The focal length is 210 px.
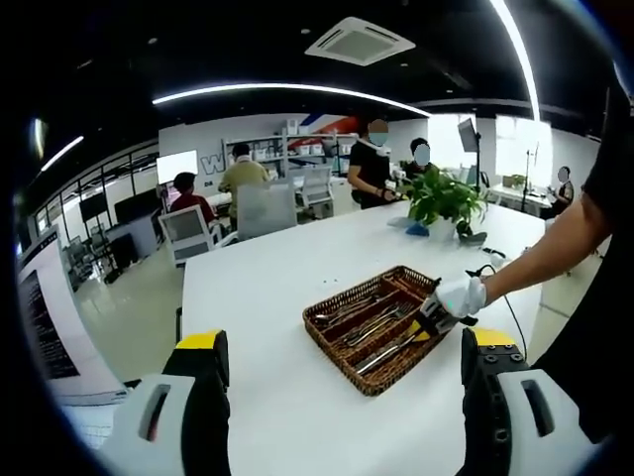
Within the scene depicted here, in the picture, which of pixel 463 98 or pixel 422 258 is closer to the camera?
pixel 422 258

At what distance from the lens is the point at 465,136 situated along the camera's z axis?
1768mm

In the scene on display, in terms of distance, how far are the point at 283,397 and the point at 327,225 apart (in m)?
0.969

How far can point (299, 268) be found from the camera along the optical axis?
0.760m

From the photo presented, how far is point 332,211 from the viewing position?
10.574 feet

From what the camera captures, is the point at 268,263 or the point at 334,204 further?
the point at 334,204

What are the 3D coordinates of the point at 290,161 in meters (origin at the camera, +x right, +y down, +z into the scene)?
(-1.114, -2.009, 4.771)

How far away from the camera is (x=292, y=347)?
422 mm

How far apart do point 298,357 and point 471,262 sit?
71.5 centimetres

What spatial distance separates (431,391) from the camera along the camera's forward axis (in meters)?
0.288

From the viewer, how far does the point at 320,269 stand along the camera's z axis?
2.448 feet

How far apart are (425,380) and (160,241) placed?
456.3 centimetres

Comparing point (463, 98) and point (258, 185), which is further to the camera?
point (463, 98)

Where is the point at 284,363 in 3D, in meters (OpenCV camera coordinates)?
(-0.109, 0.255, 0.379)

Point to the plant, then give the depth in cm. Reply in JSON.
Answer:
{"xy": [443, 196], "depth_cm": 76.8}

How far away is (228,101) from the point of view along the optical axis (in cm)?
333.2

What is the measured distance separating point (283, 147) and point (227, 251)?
174.21 inches

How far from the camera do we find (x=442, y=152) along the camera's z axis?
4.643 m
